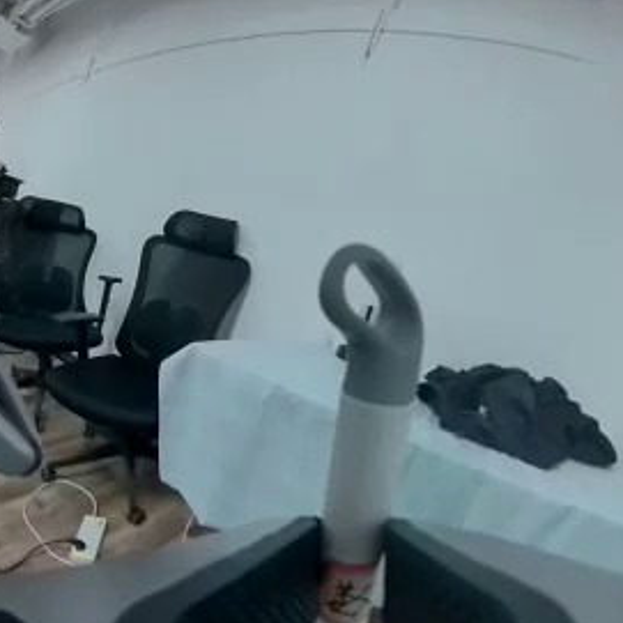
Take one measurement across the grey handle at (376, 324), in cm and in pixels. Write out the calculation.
True size ≈ 2.2 cm
Edges: (345, 333), (420, 312)
Size in pixels = √((420 - 345)² + (333 - 312)²) = 78 px
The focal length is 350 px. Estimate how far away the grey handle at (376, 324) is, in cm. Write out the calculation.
Distance = focal length × true size / size in pixels = 350 × 2.2 / 78 = 9.9 cm
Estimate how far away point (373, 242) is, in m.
1.255
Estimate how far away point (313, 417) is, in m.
0.720
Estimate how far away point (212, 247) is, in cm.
142.0
